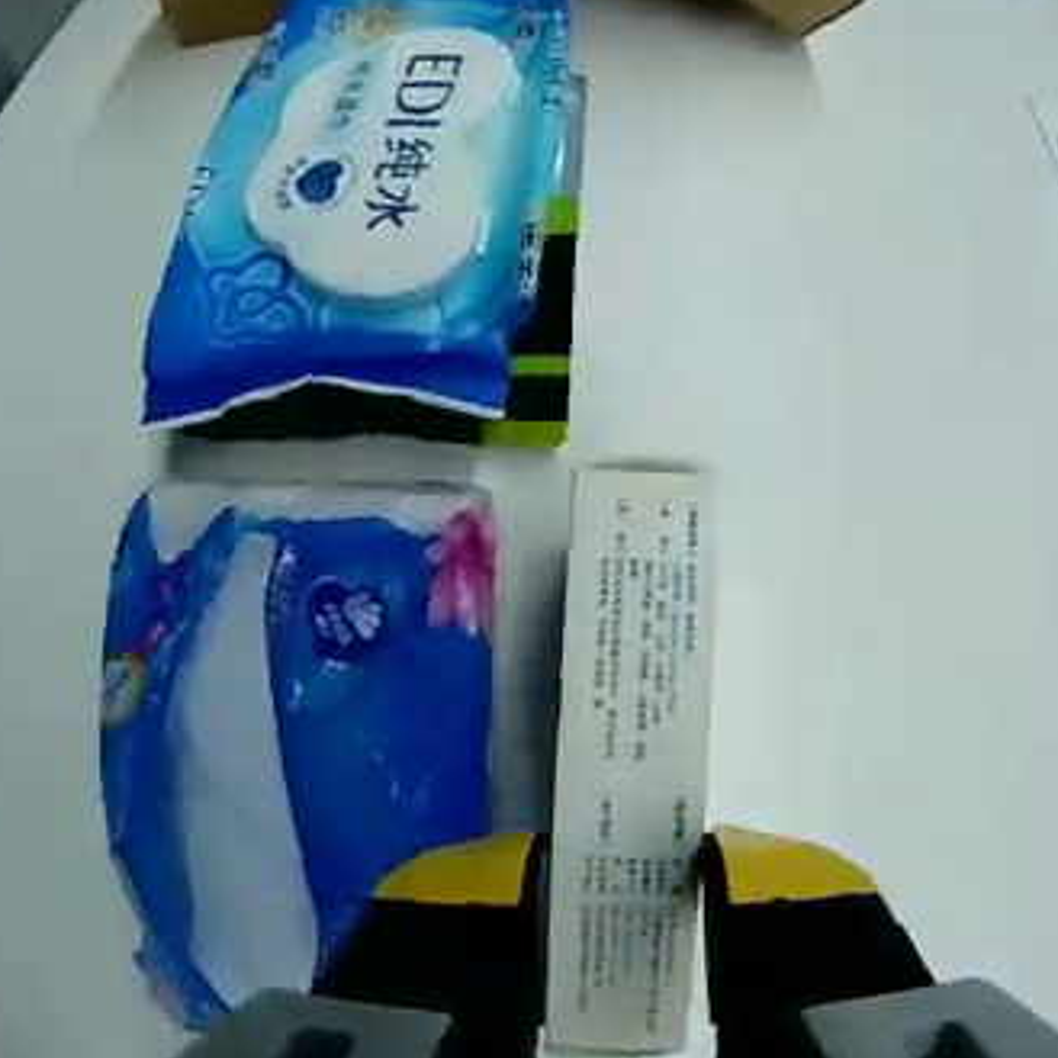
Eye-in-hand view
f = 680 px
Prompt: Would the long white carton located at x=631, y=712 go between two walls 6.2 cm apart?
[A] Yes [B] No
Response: A

